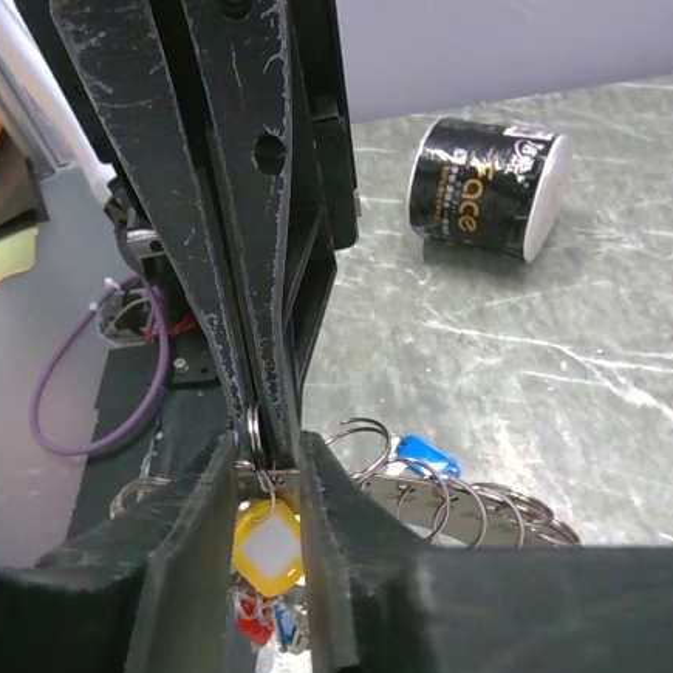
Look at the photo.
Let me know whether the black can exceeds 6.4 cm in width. Yes.
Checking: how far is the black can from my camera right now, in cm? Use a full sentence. The camera sees the black can at a depth of 46.3 cm.
